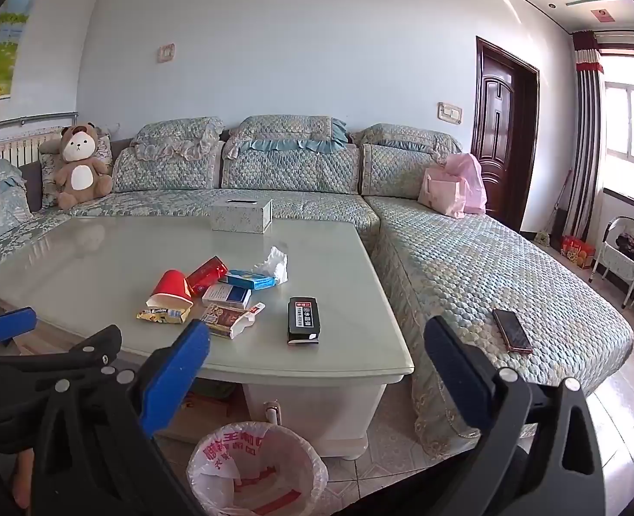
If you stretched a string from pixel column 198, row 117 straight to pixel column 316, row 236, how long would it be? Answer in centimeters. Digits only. 165.0
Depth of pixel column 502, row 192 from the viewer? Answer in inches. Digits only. 91.6
